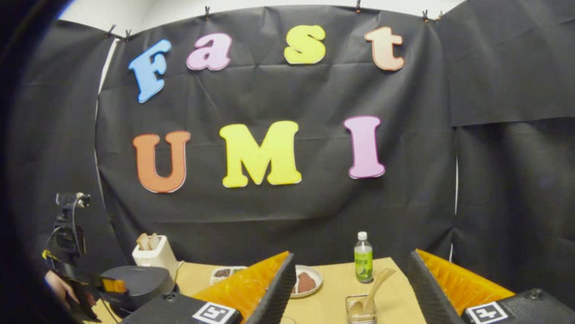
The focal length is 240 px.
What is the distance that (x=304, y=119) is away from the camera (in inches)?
40.34

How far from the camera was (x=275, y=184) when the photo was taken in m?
1.021

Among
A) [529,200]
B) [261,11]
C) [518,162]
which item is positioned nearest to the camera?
[529,200]

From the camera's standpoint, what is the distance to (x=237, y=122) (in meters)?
1.031

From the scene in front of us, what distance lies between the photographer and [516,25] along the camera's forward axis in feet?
1.327

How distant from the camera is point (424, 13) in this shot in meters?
0.988

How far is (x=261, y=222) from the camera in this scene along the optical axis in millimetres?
1008

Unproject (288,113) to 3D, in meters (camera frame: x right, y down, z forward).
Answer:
(-0.002, -0.245, 1.025)

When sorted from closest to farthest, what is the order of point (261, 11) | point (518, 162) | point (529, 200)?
point (529, 200) < point (518, 162) < point (261, 11)

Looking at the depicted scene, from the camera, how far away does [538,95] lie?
1.325 ft

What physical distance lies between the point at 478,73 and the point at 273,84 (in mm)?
960

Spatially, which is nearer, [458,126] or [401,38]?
[458,126]

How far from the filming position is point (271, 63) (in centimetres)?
100.8

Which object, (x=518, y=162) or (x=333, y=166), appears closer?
(x=518, y=162)

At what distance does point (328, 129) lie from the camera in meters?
1.014

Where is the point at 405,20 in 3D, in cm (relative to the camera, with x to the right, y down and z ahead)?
(62.5, -98.1, 100.3)

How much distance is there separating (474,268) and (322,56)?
1.396m

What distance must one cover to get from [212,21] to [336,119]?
3.021 ft

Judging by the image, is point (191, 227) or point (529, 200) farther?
point (191, 227)

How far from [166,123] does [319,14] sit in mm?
992

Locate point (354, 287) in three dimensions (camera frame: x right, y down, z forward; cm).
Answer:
(19.5, 48.0, 64.6)

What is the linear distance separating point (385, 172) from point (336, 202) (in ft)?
0.885

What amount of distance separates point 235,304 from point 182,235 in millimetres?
1072
